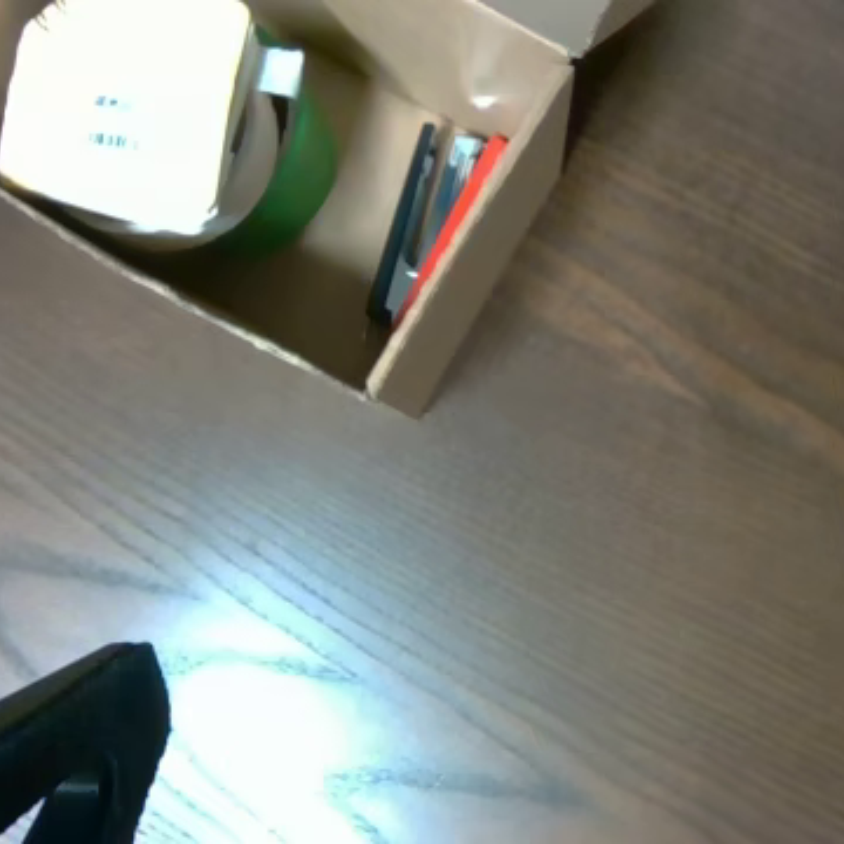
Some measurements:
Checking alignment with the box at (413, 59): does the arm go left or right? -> Left
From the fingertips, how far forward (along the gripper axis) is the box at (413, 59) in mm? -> Around 277 mm
